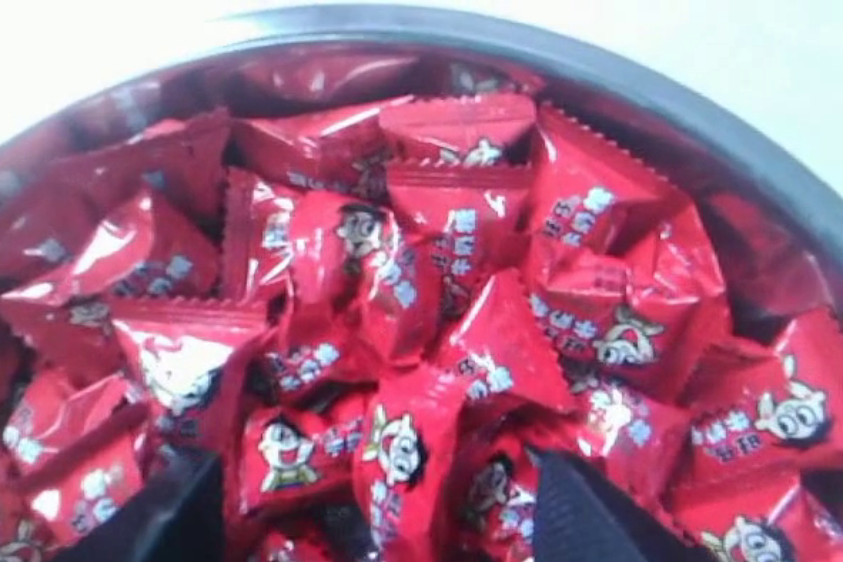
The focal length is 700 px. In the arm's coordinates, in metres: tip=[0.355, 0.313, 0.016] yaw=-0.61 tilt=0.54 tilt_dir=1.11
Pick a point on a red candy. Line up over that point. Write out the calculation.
Red candy: pixel (469, 131)
Going straight down, the gripper lands at: (383, 498)
Offset right in the image: about 0.016 m
Offset up in the image: about 0.070 m
Image right, in the arm's axes = (cos(yaw), sin(yaw)) = (cos(-0.61), sin(-0.61)) = (0.820, -0.573)
Image up, in the arm's axes = (-sin(yaw), cos(yaw)) = (0.573, 0.820)
Move = offset right * image right + offset up * image up = 0.016 * (0.820, -0.573) + 0.070 * (0.573, 0.820) = (0.053, 0.048) m
New position = tip + move = (0.355, 0.313) + (0.053, 0.048) = (0.408, 0.361) m
Distance to move = sqrt(0.053^2 + 0.048^2) = 0.072 m
Lined up before the move (within 0.02 m)? 0.072 >= 0.02, so no
